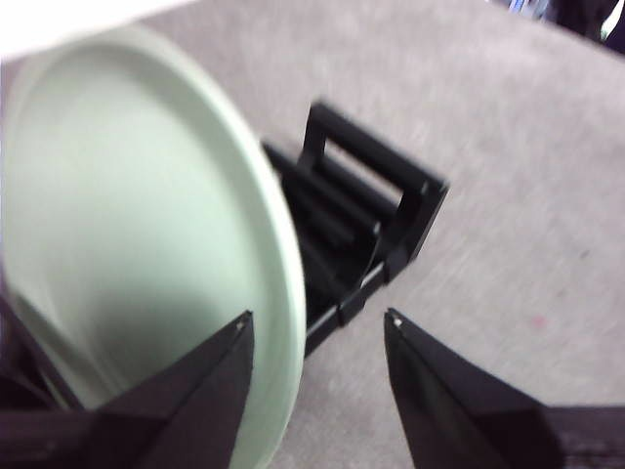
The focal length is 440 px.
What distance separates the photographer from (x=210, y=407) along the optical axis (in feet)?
0.307

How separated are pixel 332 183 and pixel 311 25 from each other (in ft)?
1.070

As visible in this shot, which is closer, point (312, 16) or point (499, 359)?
point (499, 359)

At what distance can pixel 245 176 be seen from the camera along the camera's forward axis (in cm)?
16.8

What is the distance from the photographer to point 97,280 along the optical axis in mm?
218

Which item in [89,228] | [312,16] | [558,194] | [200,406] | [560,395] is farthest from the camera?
[312,16]

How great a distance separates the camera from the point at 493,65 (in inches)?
21.80

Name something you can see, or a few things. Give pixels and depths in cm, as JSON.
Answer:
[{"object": "green plate", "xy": [128, 195], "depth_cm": 20.4}, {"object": "rack", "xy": [371, 195], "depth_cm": 32.1}]

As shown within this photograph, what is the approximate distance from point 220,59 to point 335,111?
0.780 feet

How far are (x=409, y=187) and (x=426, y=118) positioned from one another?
0.669 feet

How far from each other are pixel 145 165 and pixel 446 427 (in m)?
0.165

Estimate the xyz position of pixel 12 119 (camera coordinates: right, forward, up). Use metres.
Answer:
(-0.142, 0.205, 0.053)

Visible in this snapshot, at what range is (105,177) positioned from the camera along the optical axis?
0.207 metres

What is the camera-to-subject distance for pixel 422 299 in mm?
326

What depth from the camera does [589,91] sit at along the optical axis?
540mm

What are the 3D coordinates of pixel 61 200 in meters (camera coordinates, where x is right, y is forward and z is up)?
(-0.126, 0.217, 0.017)

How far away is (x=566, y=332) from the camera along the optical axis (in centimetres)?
32.0

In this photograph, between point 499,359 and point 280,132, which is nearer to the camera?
point 499,359
